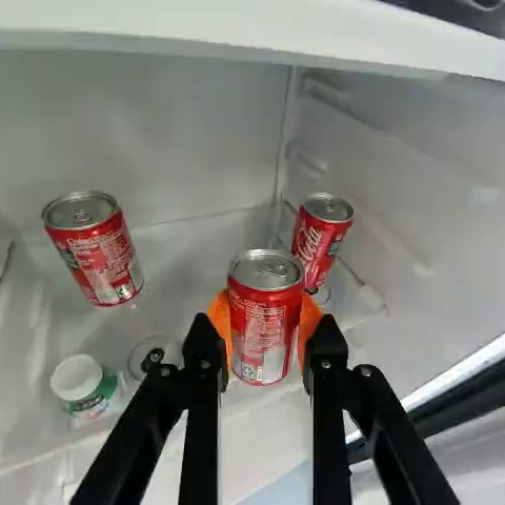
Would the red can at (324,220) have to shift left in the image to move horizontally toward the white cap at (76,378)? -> yes
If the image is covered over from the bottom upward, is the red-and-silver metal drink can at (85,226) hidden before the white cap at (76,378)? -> no
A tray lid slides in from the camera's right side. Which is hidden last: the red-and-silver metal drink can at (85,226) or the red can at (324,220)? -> the red-and-silver metal drink can
